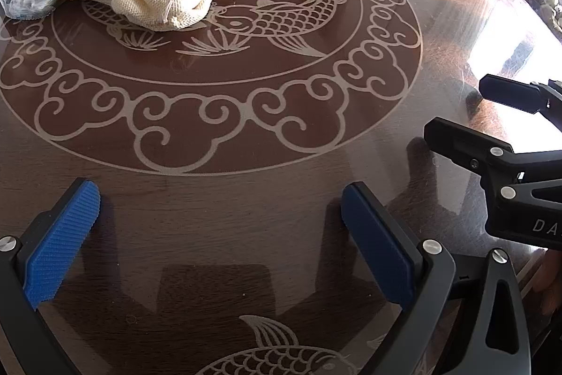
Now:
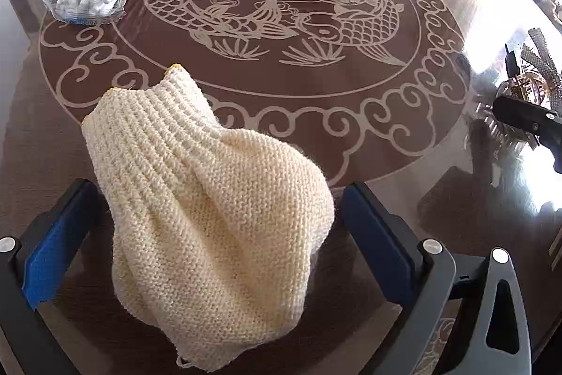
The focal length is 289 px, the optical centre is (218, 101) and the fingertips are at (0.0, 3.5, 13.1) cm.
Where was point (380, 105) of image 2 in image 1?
[275, 95]
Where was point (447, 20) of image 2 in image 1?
[403, 13]
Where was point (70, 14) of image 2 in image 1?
[16, 12]
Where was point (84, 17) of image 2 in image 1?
[25, 13]
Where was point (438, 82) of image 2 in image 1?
[366, 76]
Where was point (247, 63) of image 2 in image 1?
[145, 52]
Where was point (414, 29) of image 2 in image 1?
[352, 21]
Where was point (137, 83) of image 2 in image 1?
[52, 70]
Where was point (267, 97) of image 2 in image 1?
[151, 83]
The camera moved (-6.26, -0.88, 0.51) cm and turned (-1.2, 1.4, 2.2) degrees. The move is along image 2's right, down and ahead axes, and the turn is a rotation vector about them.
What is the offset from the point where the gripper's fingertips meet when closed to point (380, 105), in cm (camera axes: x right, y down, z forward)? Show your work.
Match in image 1: (275, 95)
Lens distortion: too large to triangulate
Estimated depth ≈ 13.8 cm
Right of the camera ≈ 8.7 cm
Down from the camera ≈ 0.2 cm
From the fingertips = (right, down, depth) − fingertips = (8.7, 0.2, 13.8) − (0.0, 3.5, 13.1) = (8.7, -3.3, 0.7) cm
Would the fingertips close on that exact spot? no
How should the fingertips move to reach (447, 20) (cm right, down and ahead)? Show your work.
Match in image 1: (403, 13)
Lens distortion: too large to triangulate
Estimated depth ≈ 19.3 cm
Right of the camera ≈ 20.8 cm
Down from the camera ≈ -7.3 cm
From the fingertips = (right, down, depth) − fingertips = (20.8, -7.3, 19.3) − (0.0, 3.5, 13.1) = (20.8, -10.8, 6.2) cm
Would the fingertips close on that exact spot? no
